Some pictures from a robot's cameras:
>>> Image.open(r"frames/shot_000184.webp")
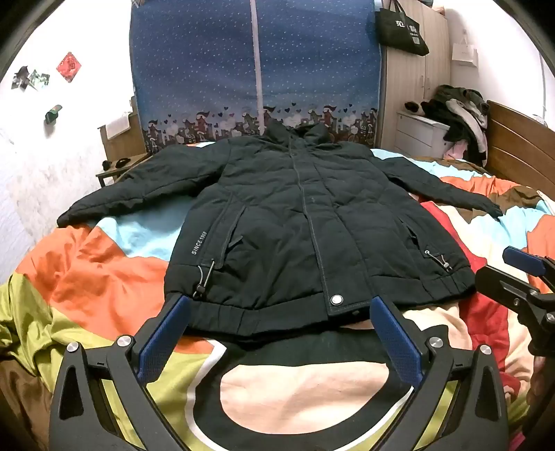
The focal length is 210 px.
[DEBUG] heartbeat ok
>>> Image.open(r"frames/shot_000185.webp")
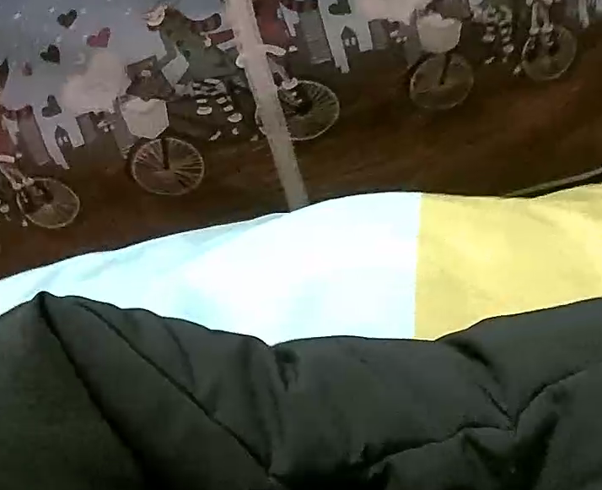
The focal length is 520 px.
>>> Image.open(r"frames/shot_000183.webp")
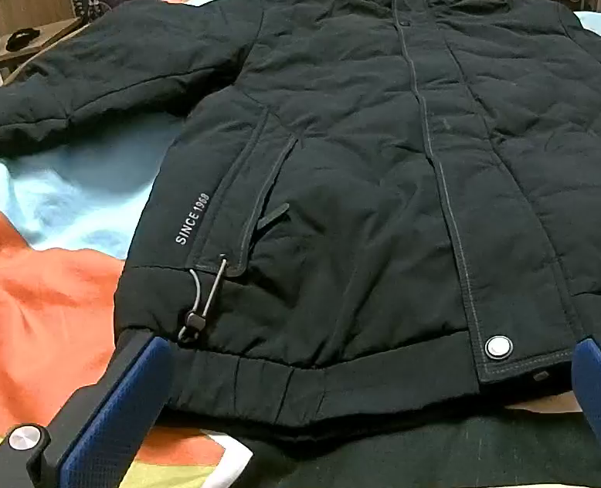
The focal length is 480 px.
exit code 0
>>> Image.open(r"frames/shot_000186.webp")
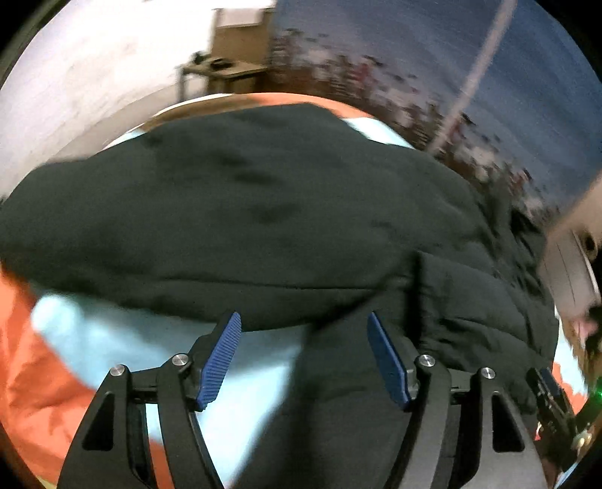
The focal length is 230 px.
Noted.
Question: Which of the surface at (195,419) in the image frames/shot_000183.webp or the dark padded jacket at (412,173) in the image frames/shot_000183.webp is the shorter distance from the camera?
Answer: surface at (195,419) in the image frames/shot_000183.webp

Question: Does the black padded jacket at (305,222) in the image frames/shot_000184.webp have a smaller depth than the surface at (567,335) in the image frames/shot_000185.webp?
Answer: no

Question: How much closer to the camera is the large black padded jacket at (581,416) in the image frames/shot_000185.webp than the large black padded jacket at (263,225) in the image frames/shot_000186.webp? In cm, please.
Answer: 8.4

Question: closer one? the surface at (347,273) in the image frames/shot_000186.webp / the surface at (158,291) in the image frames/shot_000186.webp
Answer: surface at (158,291) in the image frames/shot_000186.webp

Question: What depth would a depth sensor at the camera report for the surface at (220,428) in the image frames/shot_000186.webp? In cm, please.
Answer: 16.1

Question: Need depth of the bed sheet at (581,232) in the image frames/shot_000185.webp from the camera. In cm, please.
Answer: 19.6

